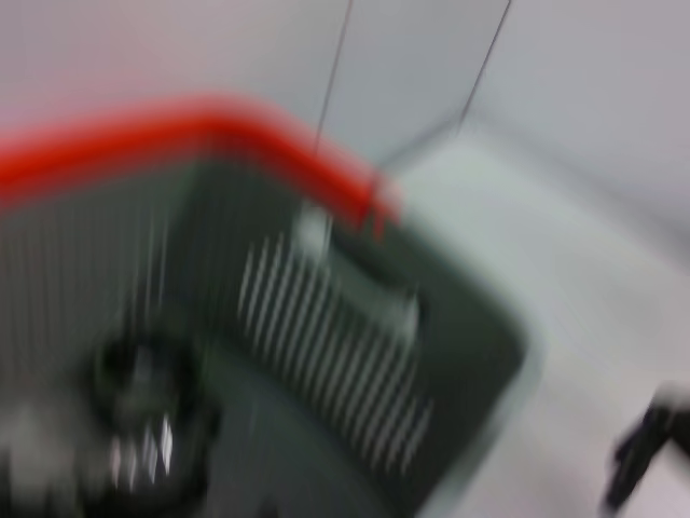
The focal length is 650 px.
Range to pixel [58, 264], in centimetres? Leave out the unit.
39.8
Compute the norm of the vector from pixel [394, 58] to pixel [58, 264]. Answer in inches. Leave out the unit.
15.7
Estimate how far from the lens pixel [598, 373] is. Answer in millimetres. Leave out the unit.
591
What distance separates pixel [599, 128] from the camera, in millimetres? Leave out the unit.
834
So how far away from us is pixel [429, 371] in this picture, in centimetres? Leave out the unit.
40.6
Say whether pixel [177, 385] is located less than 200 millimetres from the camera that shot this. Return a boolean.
False
